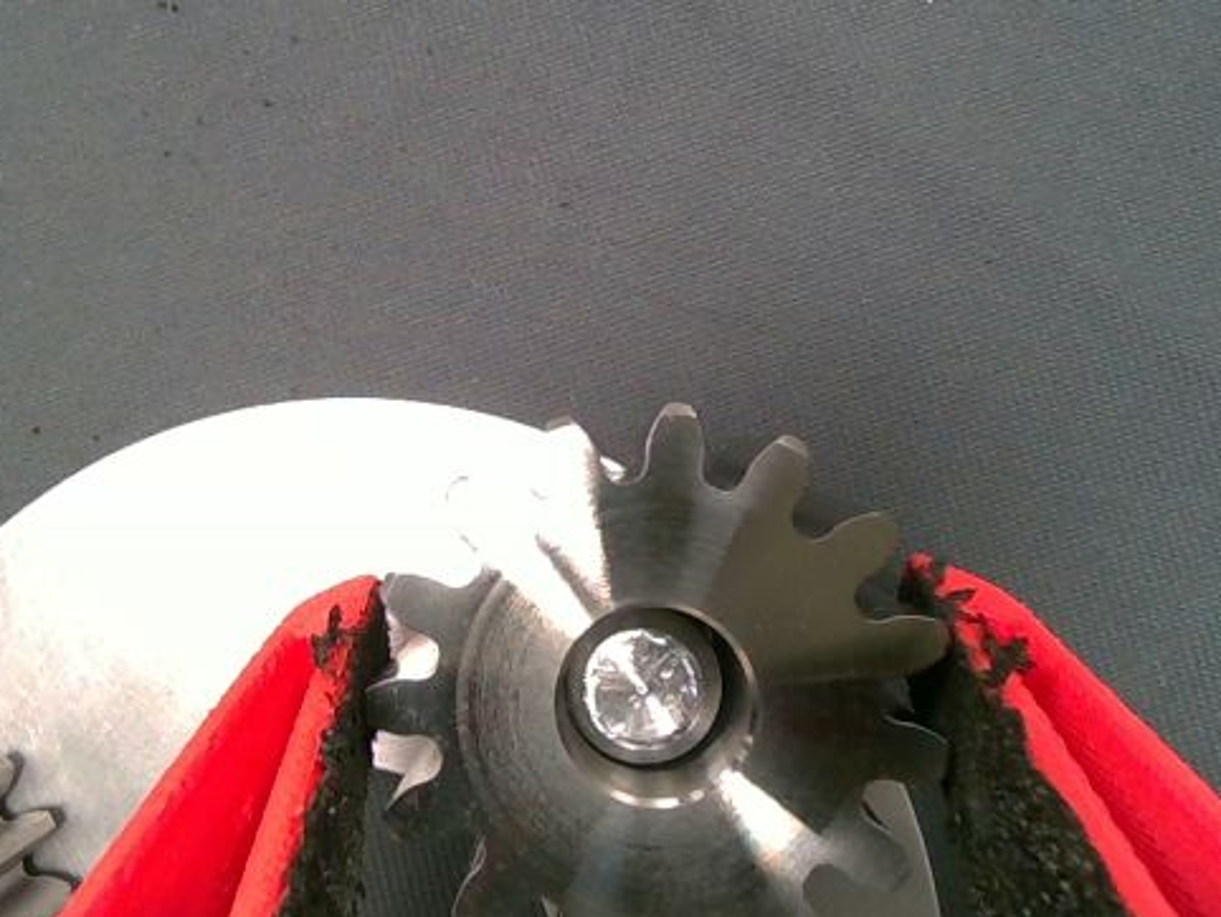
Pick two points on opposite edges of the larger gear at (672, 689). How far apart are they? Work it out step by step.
True size ≈ 4.2 cm
Endpoints: (373, 689), (887, 689)
Apparent size = 887 - 373 = 514 px
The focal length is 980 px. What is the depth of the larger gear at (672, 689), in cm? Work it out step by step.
Distance from the camera = focal length * true size / apparent size = 980 * 4.2 / 514 = 8.0 cm
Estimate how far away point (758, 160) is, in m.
0.126
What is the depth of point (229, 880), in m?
0.065
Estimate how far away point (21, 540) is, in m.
0.118
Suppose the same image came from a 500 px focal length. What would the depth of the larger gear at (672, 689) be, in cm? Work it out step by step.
Distance from the camera = focal length * true size / apparent size = 500 * 4.2 / 514 = 4.1 cm
